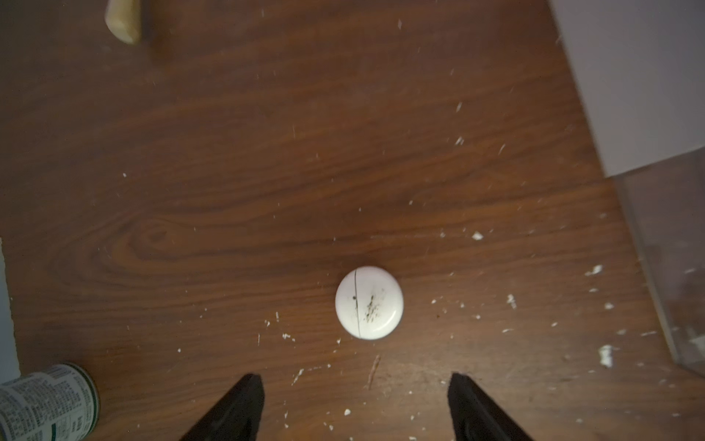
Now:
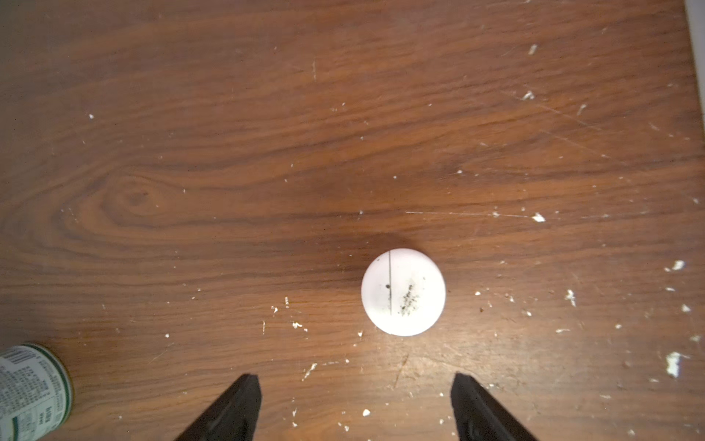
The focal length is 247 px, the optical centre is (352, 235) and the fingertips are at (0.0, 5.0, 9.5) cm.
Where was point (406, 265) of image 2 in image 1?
[368, 279]
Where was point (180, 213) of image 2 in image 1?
[191, 247]
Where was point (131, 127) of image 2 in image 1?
[154, 181]
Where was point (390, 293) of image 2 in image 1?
[356, 303]
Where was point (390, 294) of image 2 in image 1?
[356, 304]
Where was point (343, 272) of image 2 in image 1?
[322, 289]
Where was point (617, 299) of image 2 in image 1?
[550, 301]
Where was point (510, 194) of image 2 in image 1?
[453, 218]
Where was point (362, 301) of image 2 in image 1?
[336, 312]
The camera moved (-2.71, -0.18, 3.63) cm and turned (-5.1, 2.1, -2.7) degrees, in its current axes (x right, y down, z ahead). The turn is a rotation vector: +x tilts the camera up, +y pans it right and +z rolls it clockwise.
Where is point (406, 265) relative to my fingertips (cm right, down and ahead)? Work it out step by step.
Match in image 1: (368, 279)
Lens distortion: small
Without the rotation = (368, 279) rotated by (5.1, -2.1, 2.7) degrees = (357, 257)
Shift in x = 357 − 406 = -49 px
Pixels from centre = 357 − 352 = 5 px
Depth = (focal length × move right − pixels from centre × move ahead) ÷ shift = (247 × (-2.71) − 5 × 3.63) ÷ (-49) = (-669.37 − 18.15) ÷ (-49) = -687.52 ÷ (-49) = 14.0 cm
Right of the camera ≈ 3.1 cm
Down from the camera ≈ 1.5 cm
Offset = (right, down, depth) − fingertips = (3.1, 1.5, 14.0) − (0.0, 5.0, 9.5) = (3.1, -3.5, 4.5) cm
Is that point where the fingertips would close? no
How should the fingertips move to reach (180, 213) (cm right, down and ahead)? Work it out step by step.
Match in image 1: (191, 247)
Lens distortion: small
Without the rotation = (191, 247) rotated by (5.1, -2.1, 2.7) degrees = (178, 217)
Shift in y = 217 − 213 = 4 px, too small to triangulate
Estimated depth ≈ 17.8 cm
Right of the camera = (x − centre x) × depth ÷ focal length = (180 − 352) × 17.8 ÷ 247 = -12.4 cm
Down from the camera = (y − centre y) × depth ÷ focal length = (213 − 235) × 17.8 ÷ 247 = -1.6 cm
Offset = (right, down, depth) − fingertips = (-12.4, -1.6, 17.8) − (0.0, 5.0, 9.5) = (-12.4, -6.6, 8.3) cm
Is that point where the fingertips would close? no
